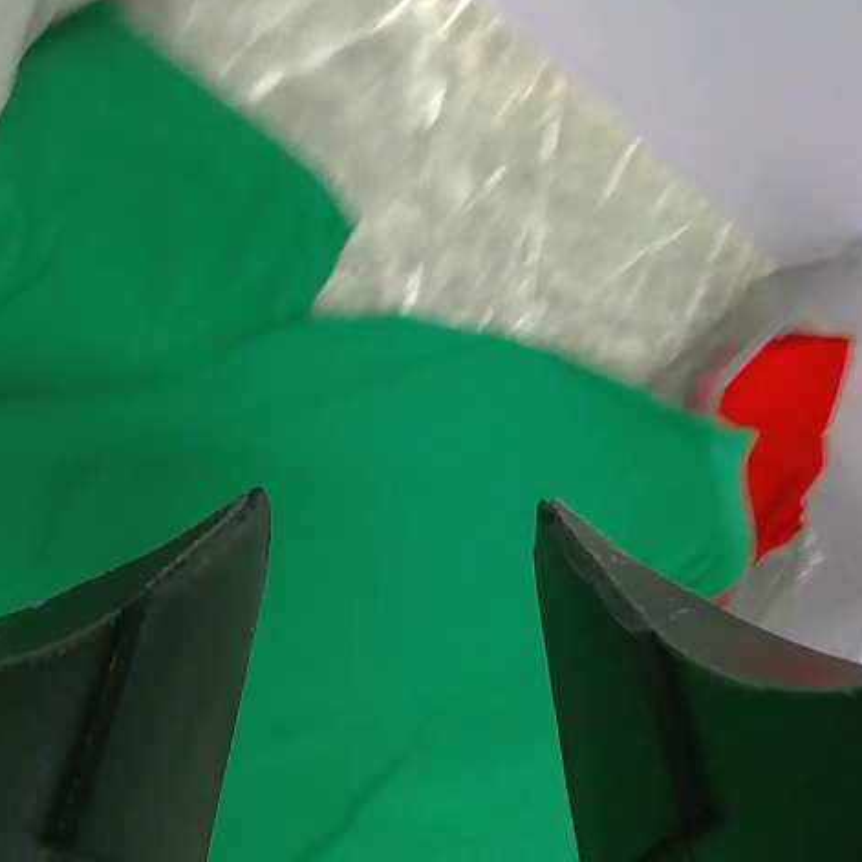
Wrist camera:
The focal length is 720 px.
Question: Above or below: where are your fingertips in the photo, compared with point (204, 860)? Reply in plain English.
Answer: In the photo, the fingertips are above point (204, 860).

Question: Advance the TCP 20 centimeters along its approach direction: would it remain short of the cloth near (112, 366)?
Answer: No

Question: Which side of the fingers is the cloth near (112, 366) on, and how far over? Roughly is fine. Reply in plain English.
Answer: The lateral move that lines the hand up with the cloth near (112, 366) is 13 centimeters left.

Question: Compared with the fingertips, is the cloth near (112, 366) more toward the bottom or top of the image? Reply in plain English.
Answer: The cloth near (112, 366) is nearer the top of the image than the fingertips.

